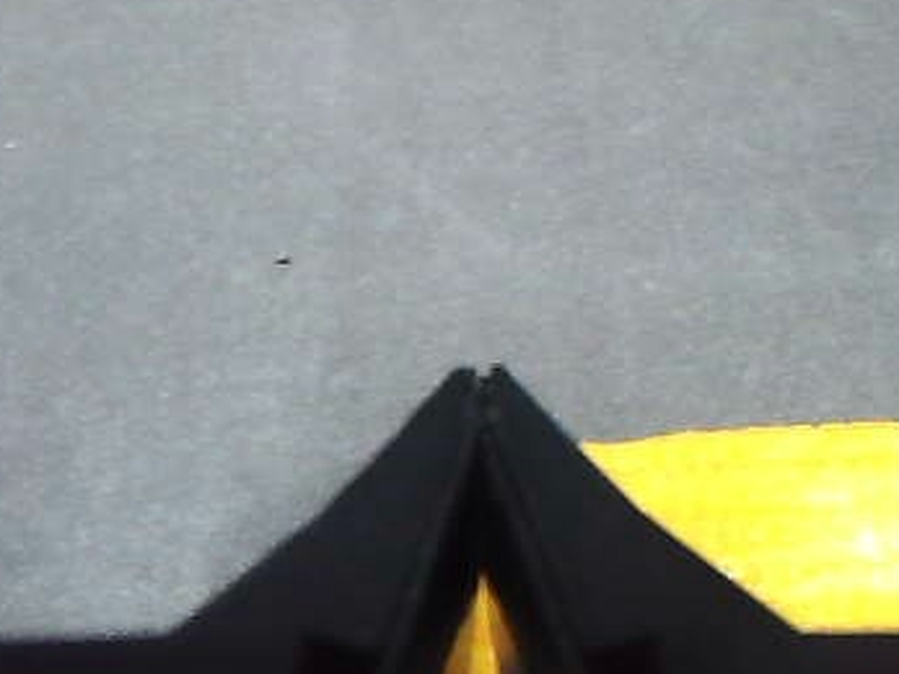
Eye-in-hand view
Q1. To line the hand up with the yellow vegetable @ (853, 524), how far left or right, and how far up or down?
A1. 5.6 cm right, 4.2 cm down

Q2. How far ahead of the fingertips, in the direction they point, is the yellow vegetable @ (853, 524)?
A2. About 4.4 cm

